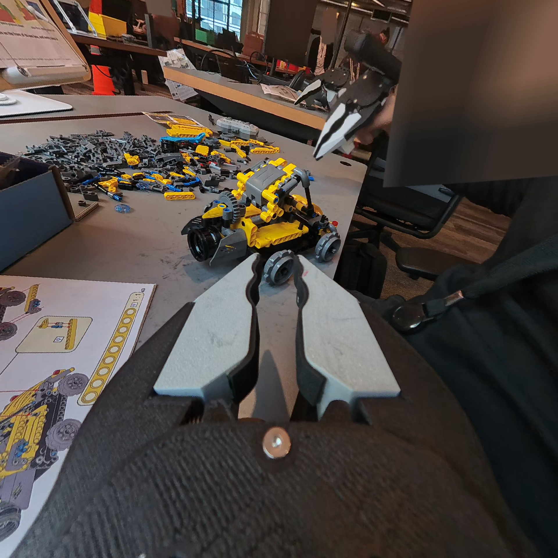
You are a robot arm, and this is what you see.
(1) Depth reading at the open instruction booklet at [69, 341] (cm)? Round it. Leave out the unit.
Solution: 16
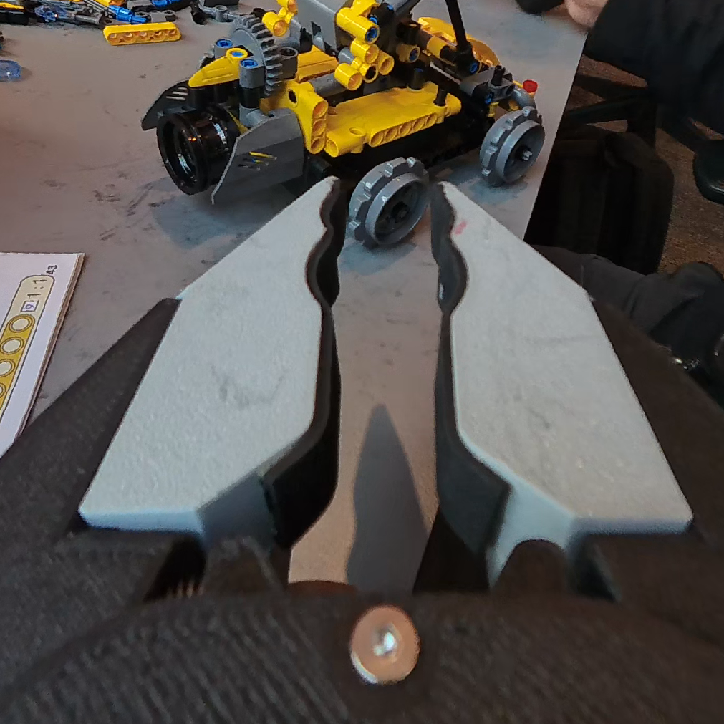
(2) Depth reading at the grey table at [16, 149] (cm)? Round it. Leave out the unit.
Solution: 24
